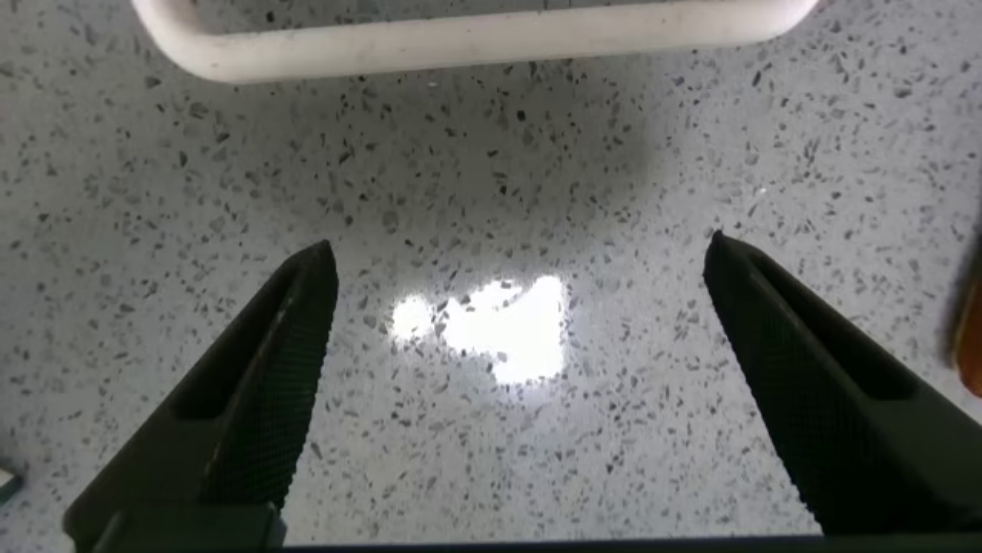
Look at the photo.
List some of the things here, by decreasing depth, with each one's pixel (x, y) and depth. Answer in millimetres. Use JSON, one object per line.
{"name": "orange object", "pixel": [968, 332], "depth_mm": 180}
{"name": "white plastic object", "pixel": [175, 28], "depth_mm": 101}

